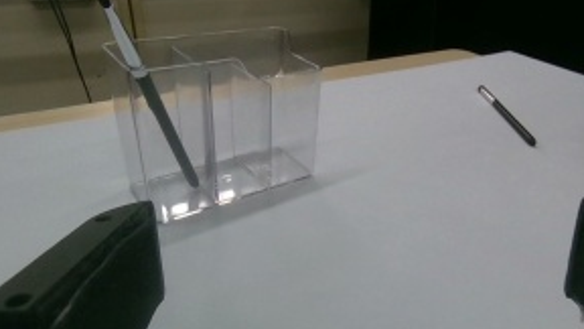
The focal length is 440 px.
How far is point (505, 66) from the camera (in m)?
0.641
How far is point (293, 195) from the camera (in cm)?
32.1
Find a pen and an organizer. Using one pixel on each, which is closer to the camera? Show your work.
Pen: at (489, 96), depth ≈ 51.3 cm
Organizer: at (238, 86), depth ≈ 26.6 cm
Comparison: 26.6 < 51.3
Closer: organizer
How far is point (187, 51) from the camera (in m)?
0.296
